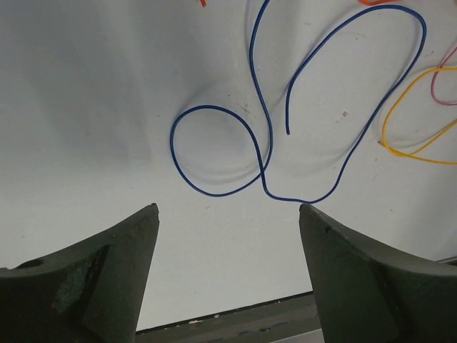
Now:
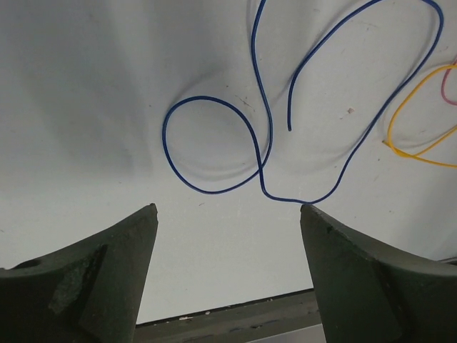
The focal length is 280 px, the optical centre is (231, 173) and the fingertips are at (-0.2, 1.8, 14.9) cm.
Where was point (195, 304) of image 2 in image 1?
[204, 307]
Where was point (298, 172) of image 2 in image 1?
[298, 174]
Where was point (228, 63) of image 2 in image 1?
[229, 74]
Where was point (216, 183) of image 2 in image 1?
[221, 186]
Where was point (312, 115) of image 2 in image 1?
[309, 119]
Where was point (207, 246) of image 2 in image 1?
[214, 248]
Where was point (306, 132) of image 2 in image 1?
[305, 135]
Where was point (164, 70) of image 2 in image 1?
[171, 83]
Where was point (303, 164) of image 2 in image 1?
[303, 166]
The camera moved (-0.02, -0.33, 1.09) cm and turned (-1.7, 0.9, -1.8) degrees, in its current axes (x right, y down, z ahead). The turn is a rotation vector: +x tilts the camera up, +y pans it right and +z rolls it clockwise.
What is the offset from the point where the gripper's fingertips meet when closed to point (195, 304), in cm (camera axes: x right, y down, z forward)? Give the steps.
Same point in image 1: (204, 307)
Lens distortion: small
Corrected for the turn = (204, 307) rotated by (1.7, -0.9, 1.8) degrees = (196, 296)
Shift in y = 296 − 304 = -8 px, too small to triangulate
Depth ≈ 29.8 cm
Right of the camera = (x − centre x) × depth / focal length = (195 − 231) × 29.8 / 280 = -3.8 cm
Down from the camera = (y − centre y) × depth / focal length = (304 − 173) × 29.8 / 280 = 13.9 cm
From the fingertips = (right, down, depth) − fingertips = (-3.8, 13.9, 29.8) − (-0.2, 1.8, 14.9) = (-3.6, 12.1, 14.9) cm
Would the fingertips close on that exact spot? no
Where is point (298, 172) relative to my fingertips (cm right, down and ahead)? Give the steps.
Same point in image 1: (298, 174)
Lens distortion: small
Corrected for the turn = (298, 174) rotated by (1.7, -0.9, 1.8) degrees = (293, 168)
Shift in x = 293 − 298 = -5 px, too small to triangulate
Depth ≈ 20.0 cm
Right of the camera = (x − centre x) × depth / focal length = (298 − 231) × 20.0 / 280 = 4.8 cm
Down from the camera = (y − centre y) × depth / focal length = (172 − 173) × 20.0 / 280 = -0.1 cm
From the fingertips = (right, down, depth) − fingertips = (4.8, -0.1, 20.0) − (-0.2, 1.8, 14.9) = (5.0, -1.9, 5.1) cm
Would the fingertips close on that exact spot? no
